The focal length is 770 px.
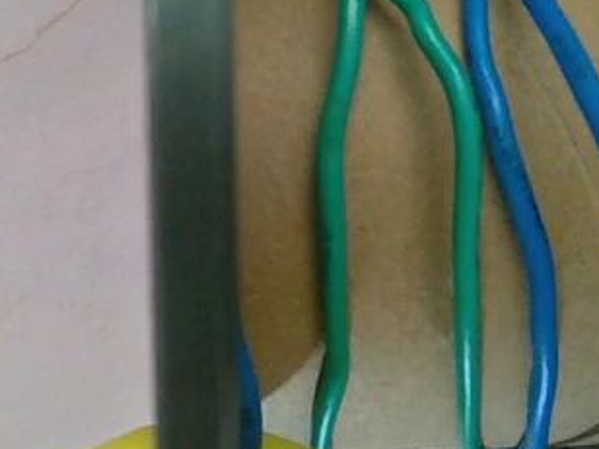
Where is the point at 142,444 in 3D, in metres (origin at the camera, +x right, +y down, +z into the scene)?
(-0.018, 0.025, 0.087)

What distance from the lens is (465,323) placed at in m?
0.10

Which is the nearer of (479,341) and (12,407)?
(479,341)

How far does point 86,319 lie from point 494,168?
0.891 feet

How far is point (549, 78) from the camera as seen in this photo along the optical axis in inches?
3.82

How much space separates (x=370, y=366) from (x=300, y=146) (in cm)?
3.1

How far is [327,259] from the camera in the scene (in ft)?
0.31

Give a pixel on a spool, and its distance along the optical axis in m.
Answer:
(395, 306), 0.101 m

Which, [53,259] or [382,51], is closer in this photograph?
[382,51]

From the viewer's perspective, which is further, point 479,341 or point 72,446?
point 72,446

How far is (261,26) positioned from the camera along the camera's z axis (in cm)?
9.3

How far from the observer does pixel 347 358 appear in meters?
0.10

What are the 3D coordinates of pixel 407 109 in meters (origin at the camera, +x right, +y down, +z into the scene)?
(0.013, -0.014, 0.097)

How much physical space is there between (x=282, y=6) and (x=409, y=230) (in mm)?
32

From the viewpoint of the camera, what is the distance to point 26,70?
1.082 ft

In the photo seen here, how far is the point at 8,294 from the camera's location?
33.3 cm

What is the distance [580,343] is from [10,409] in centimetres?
29.4

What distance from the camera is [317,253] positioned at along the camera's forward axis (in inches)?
3.77
